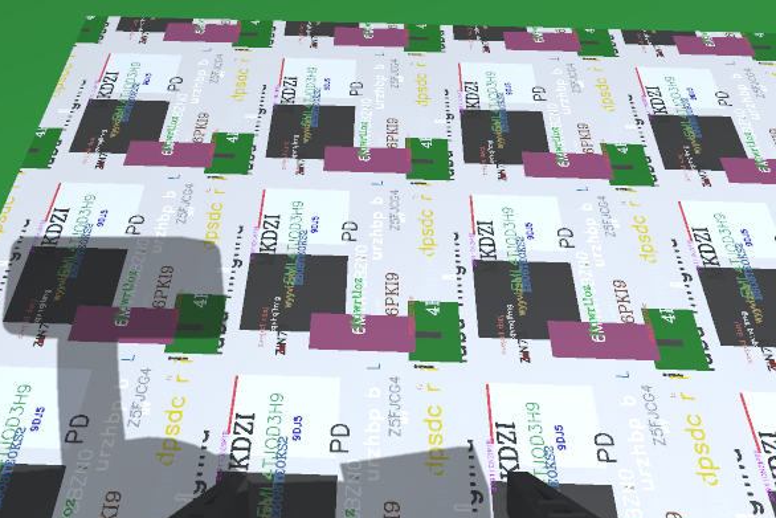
(1) How far am I from the sheet of paper located at (x=374, y=308), measured at the fingertips in millimetres? Format: JSON
Solution: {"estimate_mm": 58}
(2) Teleop check — nudging the hand 70 mm forward, would it still be short of the spot at pixel (x=464, y=159)? Format: JSON
Solution: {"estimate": true}
(3) How far is the spot at pixel (x=730, y=81) from where the fingertips are in millimetres? Format: JSON
Solution: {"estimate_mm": 206}
(4) How much should the claw move across and up or down to aim at the spot at pixel (x=464, y=159) in millimetres? Format: JSON Positive means left and down.
Solution: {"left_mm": -30, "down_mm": -74}
(5) Does the spot at pixel (x=286, y=64) sit on the left-hand side of the gripper in this picture? Format: JSON
Solution: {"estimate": true}
(6) Given the gripper's current pointing direction, how far ahead of the fingertips is the spot at pixel (x=286, y=64) in millimetres? Format: JSON
Solution: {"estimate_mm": 122}
